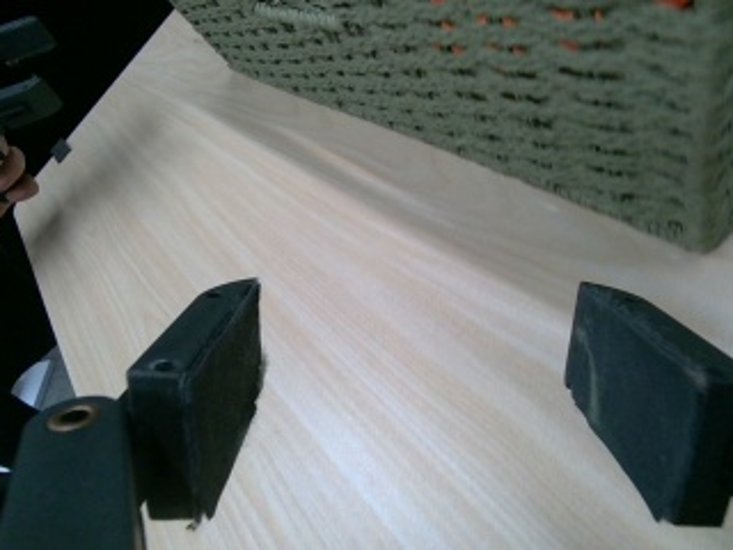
Input: What's the distance to the spot at pixel (594, 482) from the camera position? Use a full sentence.
Output: The depth of the spot at pixel (594, 482) is 15.3 cm.
Input: Which sits in front relative to the camera, the spot at pixel (255, 143) or the spot at pixel (216, 393)? Use a full sentence.
Output: Of the spot at pixel (255, 143) and the spot at pixel (216, 393), nearest the camera position is the spot at pixel (216, 393).
Input: how far is the spot at pixel (594, 482) from the spot at pixel (649, 138) in real life
Use a full sentence.
Output: The vector from the spot at pixel (649, 138) to the spot at pixel (594, 482) has a length of 10.3 cm.
Input: Tell me how far it is between the spot at pixel (216, 393) and the spot at pixel (46, 296). Use a full sentence.
Output: The vector from the spot at pixel (216, 393) to the spot at pixel (46, 296) has a length of 41.8 cm.
Input: Depth to the spot at pixel (264, 24), please. Use a full sentence.
Output: From the lens, the spot at pixel (264, 24) is about 27.5 cm away.
Input: What is the depth value of the spot at pixel (46, 296)? Use a full sentence.
Output: From where the picture was taken, the spot at pixel (46, 296) is about 41.5 cm away.
Input: Any idea how far the spot at pixel (97, 418) is from the spot at pixel (264, 24)? Use a full sentence.
Output: The estimated distance from the spot at pixel (264, 24) to the spot at pixel (97, 418) is 26.4 cm.
